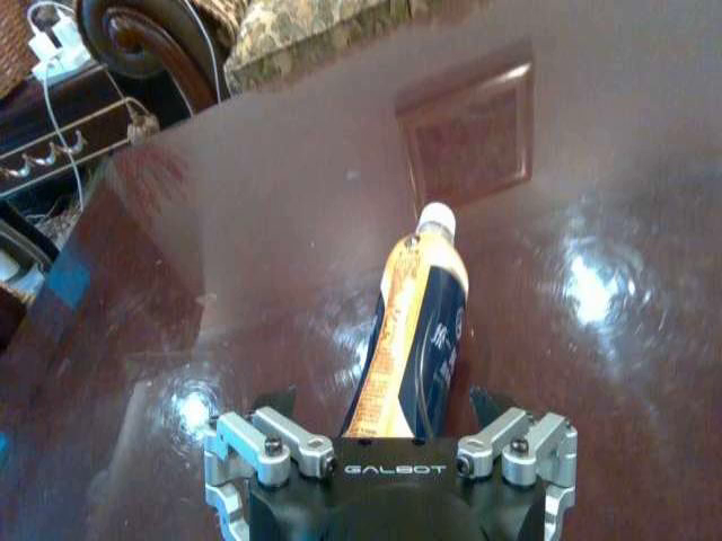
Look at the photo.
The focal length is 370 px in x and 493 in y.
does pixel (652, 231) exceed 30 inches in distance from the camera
no
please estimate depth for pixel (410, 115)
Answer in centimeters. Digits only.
49.7
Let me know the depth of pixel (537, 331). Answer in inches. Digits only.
11.3
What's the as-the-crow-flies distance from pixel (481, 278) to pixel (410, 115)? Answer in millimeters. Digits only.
239
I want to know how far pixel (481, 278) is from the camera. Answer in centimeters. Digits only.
33.0
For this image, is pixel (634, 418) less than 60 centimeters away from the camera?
yes
